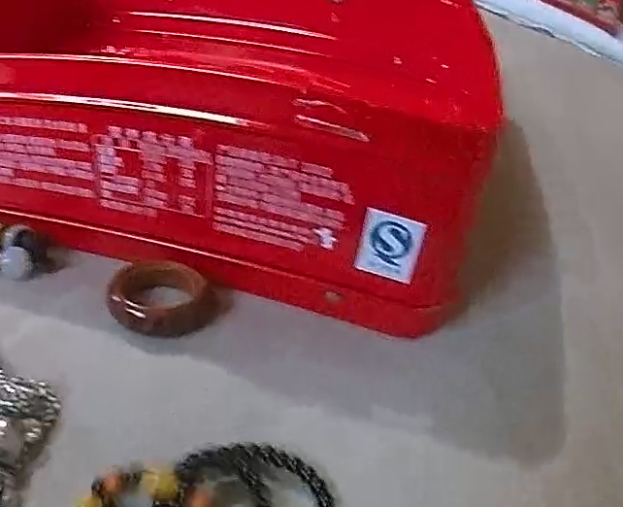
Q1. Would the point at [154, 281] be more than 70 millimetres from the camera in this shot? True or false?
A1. true

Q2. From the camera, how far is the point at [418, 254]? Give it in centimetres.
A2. about 15.6 centimetres

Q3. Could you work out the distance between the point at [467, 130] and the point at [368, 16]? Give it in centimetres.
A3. about 22.5 centimetres

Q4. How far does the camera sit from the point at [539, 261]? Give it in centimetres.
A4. about 21.8 centimetres

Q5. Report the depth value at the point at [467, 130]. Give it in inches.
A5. about 5.3 inches

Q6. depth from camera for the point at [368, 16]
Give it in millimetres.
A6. about 332 millimetres

